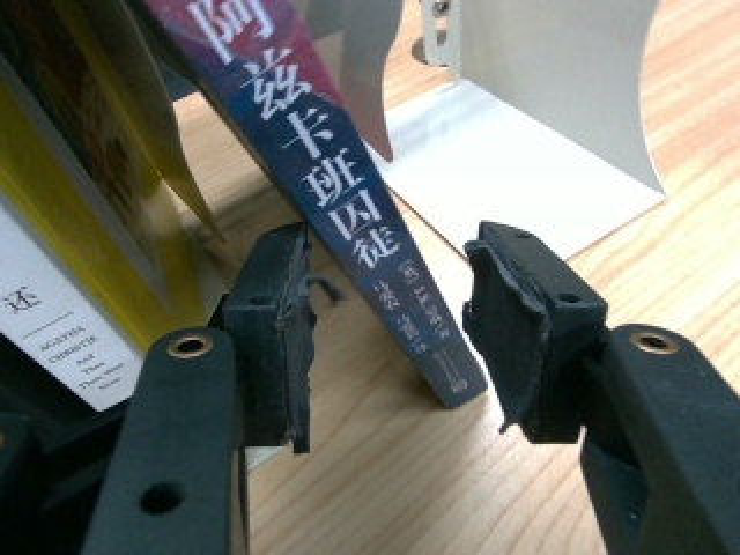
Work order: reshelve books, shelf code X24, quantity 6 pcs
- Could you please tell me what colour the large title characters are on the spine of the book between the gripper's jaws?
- White
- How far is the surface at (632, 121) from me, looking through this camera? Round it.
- The camera is 8 inches from the surface at (632, 121).
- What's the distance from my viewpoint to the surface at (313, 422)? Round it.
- I'd say 7 inches.
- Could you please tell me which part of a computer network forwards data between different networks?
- A router
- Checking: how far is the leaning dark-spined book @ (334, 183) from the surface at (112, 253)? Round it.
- I'd say 3 inches.
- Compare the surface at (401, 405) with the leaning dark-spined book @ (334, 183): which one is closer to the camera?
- The nearer one is the leaning dark-spined book @ (334, 183).
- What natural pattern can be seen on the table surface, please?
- Wood grain
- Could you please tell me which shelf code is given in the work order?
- The shelf code given in the work order is X24.
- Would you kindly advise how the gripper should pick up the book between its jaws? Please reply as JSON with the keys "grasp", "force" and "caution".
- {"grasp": "close the jaws on both sides of the spine, near its lower end", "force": "gentle but firm", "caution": "lift slowly so the neighbouring items are not knocked over"}
